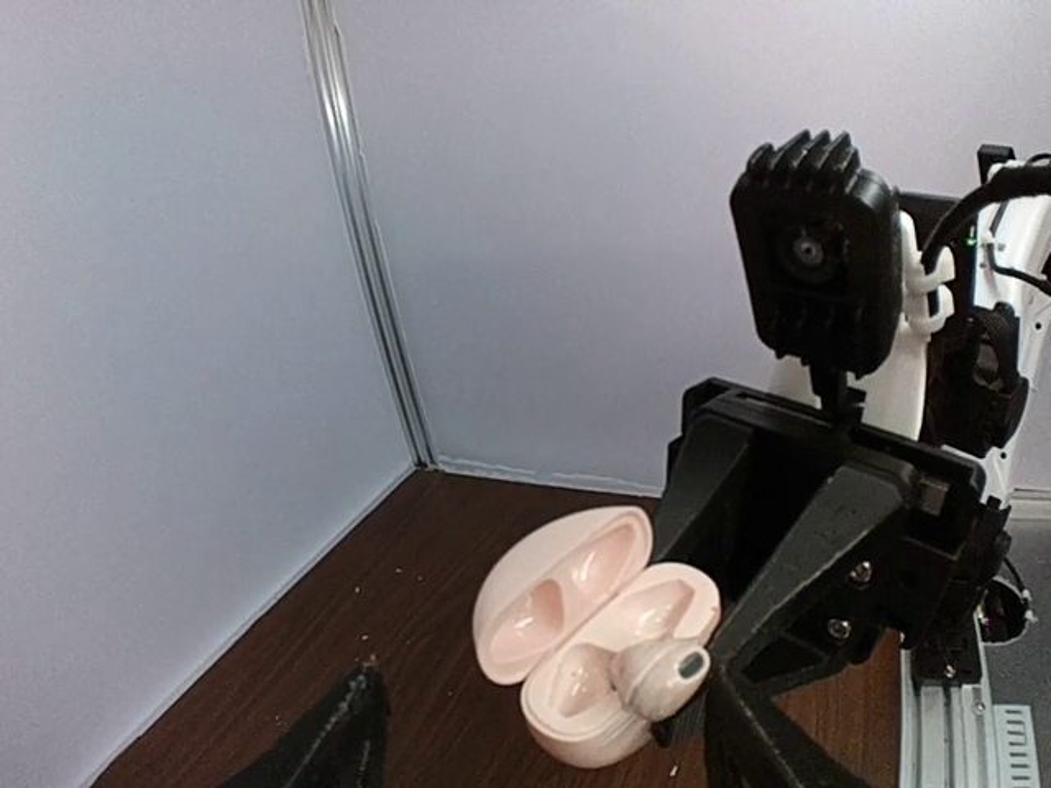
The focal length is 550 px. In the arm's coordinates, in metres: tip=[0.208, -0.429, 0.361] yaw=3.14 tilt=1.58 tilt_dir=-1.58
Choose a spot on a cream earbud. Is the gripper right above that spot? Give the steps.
Cream earbud: at (654, 673)
Going straight down, the gripper lands at: (546, 700)
Offset right in the image ≈ 0.020 m
Offset up in the image ≈ -0.002 m
Image right, in the arm's axes = (cos(yaw), sin(yaw)) = (cos(3.14), sin(3.14)) = (-1.000, 0.002)
Image up, in the arm's axes = (-sin(yaw), cos(yaw)) = (-0.002, -1.000)
Move = offset right × image right + offset up × image up = 0.020 × (-1.000, 0.002) + (-0.002) × (-0.002, -1.000) = (-0.020, 0.002) m
Target = tip + move = (0.208, -0.429) + (-0.020, 0.002) = (0.188, -0.427) m
Distance to move = √((-0.020)² + 0.002²) = 0.02010 m
Lined up (within 0.02 m)? 0.02010 ≥ 0.02, so no
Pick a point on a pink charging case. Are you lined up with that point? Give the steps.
Pink charging case: at (570, 598)
Going straight down, the gripper lands at: (546, 700)
Offset right in the image ≈ 0.006 m
Offset up in the image ≈ 0.019 m
Image right, in the arm's axes = (cos(yaw), sin(yaw)) = (cos(3.14), sin(3.14)) = (-1.000, 0.002)
Image up, in the arm's axes = (-sin(yaw), cos(yaw)) = (-0.002, -1.000)
Move = offset right × image right + offset up × image up = 0.006 × (-1.000, 0.002) + 0.019 × (-0.002, -1.000) = (-0.006, -0.019) m
Target = tip + move = (0.208, -0.429) + (-0.006, -0.019) = (0.202, -0.448) m
Distance to move = √((-0.006)² + (-0.019)²) = 0.01992 m
Lined up (within 0.02 m)? 0.01992 < 0.02, so yes
